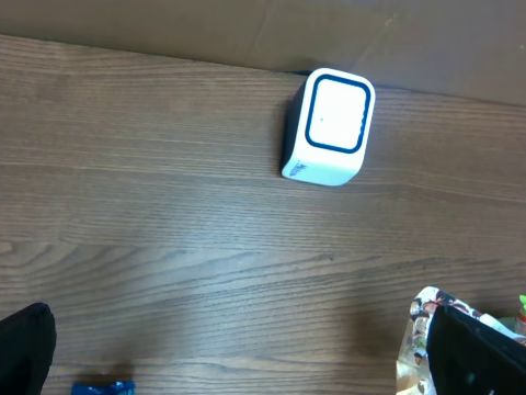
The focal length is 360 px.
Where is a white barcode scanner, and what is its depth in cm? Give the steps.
Location: (329, 119)
Edges: (316, 183), (338, 72)
Size in pixels = sqrt((338 - 316)^2 + (183 - 72)^2) = 113 px
Physical size ≈ 13.6 cm
Distance = focal length * physical size / size in pixels = 360 * 13.6 / 113 = 43.3 cm
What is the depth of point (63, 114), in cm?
42.8
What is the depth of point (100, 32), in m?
0.438
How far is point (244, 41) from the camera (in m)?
0.454
